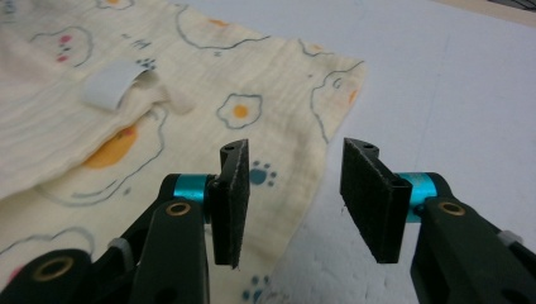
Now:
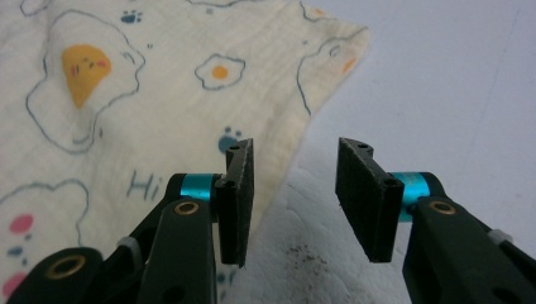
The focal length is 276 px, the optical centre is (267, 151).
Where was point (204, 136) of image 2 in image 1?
hidden
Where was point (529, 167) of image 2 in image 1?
[460, 187]
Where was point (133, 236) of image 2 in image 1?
on the gripper
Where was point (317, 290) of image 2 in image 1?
out of view
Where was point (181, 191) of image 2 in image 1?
on the gripper
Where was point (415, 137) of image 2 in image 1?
hidden
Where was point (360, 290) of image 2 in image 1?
out of view
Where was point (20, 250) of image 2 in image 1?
out of view
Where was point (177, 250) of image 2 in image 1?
on the gripper
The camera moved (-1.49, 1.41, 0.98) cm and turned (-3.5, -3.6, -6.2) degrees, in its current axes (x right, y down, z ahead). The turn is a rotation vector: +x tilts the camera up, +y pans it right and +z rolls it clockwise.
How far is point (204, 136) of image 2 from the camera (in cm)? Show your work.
Same point in image 1: hidden, so can't triangulate
Depth ≈ 12.2 cm
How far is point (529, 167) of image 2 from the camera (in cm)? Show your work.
Same point in image 1: (460, 187)
Lens distortion: small
Without the rotation = (460, 187) rotated by (3.5, 3.6, 6.2) degrees = (481, 194)
Shift in x = 481 - 529 = -48 px
Pixels from centre = 481 - 267 = 214 px
Depth = (focal length · move right - pixels from centre · move ahead) / shift = (276 · (-1.49) - 214 · 0.98) / (-48) = (-411.24 - 209.72) / (-48) = -620.96 / (-48) = 12.9 cm
